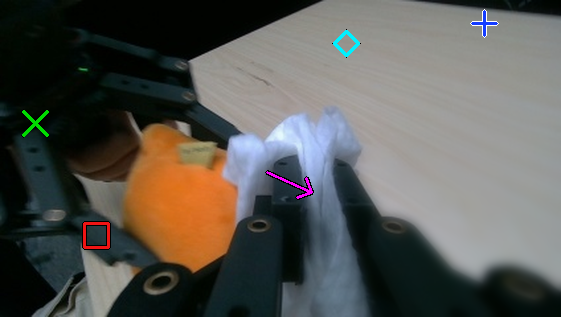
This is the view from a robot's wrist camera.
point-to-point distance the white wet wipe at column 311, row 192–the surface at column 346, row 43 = 0.410 m
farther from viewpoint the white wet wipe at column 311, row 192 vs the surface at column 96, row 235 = The surface at column 96, row 235
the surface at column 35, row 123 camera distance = 0.133 m
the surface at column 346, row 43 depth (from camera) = 0.440 m
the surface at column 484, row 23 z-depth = 0.398 m
